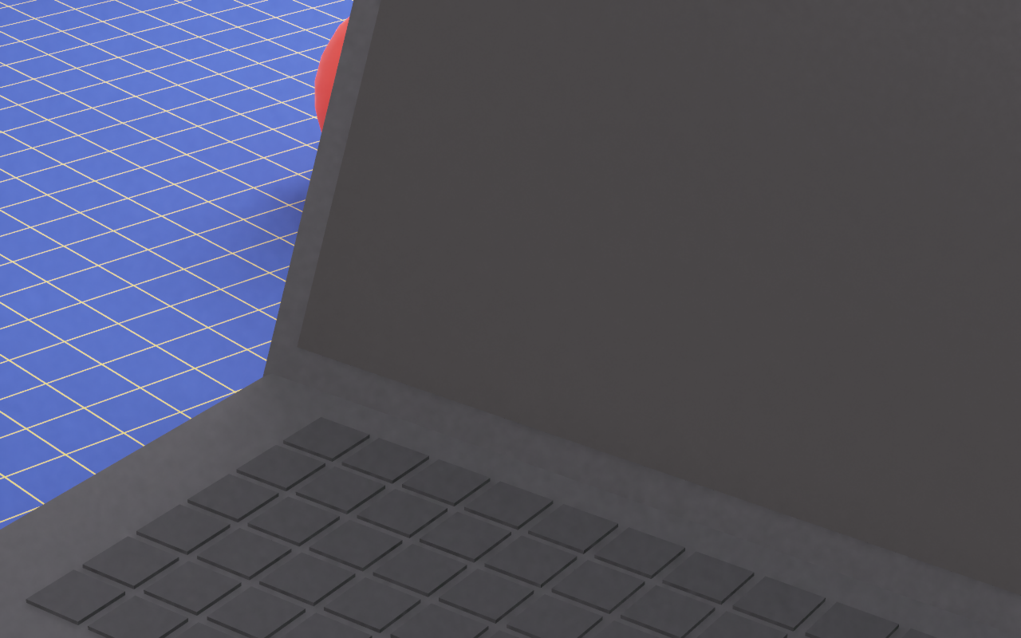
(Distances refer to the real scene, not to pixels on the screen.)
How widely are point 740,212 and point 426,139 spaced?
9.4 cm

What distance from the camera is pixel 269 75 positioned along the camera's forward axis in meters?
0.921

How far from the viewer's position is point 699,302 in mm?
613

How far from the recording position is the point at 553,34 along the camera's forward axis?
635mm

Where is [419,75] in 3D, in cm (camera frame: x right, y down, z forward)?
(-2.4, -6.5, 65.5)

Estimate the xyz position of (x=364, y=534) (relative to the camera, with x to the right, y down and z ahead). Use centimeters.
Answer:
(-3.5, 5.2, 60.0)

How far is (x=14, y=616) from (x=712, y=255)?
189 mm

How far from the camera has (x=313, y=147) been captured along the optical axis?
2.814 ft

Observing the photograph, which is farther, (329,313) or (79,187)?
(79,187)

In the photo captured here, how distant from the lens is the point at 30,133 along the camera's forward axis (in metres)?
0.861

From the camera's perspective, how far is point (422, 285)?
0.653 meters

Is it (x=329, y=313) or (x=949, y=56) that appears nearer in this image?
(x=949, y=56)

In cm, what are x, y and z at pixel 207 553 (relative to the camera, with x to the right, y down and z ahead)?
(-7.2, 5.6, 59.0)

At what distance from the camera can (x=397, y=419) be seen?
0.655 metres

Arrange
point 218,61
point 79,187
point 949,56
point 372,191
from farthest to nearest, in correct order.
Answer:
point 218,61
point 79,187
point 372,191
point 949,56

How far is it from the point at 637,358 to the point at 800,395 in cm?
4.5

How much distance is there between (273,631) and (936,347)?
0.551 ft

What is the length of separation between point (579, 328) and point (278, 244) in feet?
0.594

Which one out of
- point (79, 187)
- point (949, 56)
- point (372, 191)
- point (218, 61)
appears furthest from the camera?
point (218, 61)

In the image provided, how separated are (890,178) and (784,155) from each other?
2.8 centimetres

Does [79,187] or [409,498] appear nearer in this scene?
[409,498]

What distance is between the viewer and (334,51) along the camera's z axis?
0.794 m

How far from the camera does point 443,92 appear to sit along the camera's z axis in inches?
25.65
